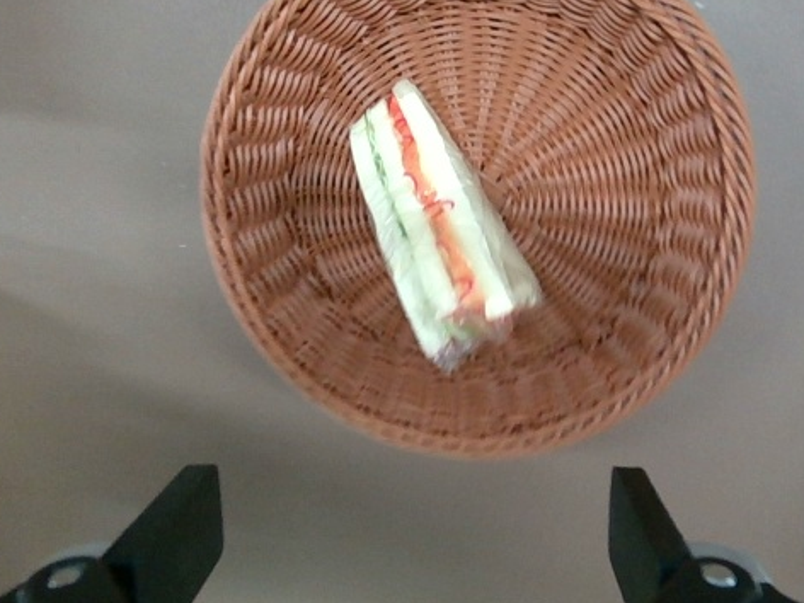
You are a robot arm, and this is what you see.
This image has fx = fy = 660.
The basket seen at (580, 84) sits 26.9 centimetres from the gripper's fingertips.
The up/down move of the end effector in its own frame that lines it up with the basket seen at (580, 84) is 11.7 centimetres up.
